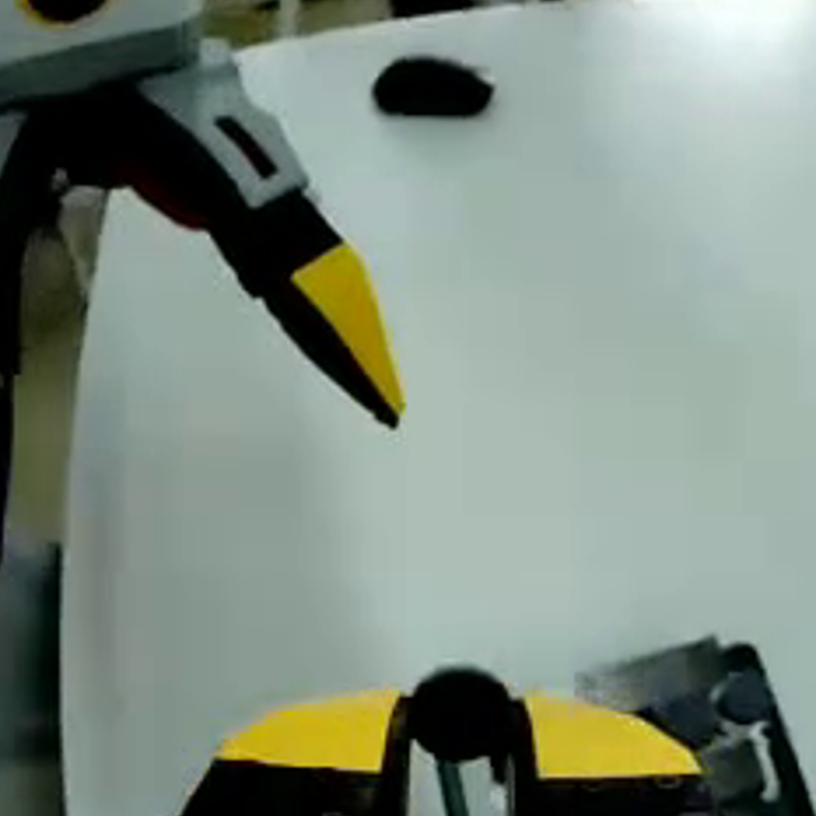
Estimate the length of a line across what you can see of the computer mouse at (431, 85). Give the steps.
True size ≈ 9.3 cm
Opposite edges: (376, 83), (492, 89)
Size in the image = √((492 - 376)² + (89 - 83)²) = 116 px
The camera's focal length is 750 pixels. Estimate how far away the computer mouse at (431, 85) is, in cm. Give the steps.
Depth = focal length · true size / size in the image = 750 · 9.3 / 116 = 60.1 cm
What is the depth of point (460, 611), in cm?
30.4
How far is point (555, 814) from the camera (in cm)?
7.3
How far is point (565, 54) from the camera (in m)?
0.640
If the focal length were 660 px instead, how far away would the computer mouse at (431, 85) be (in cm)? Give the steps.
Depth = focal length · true size / size in the image = 660 · 9.3 / 116 = 52.9 cm
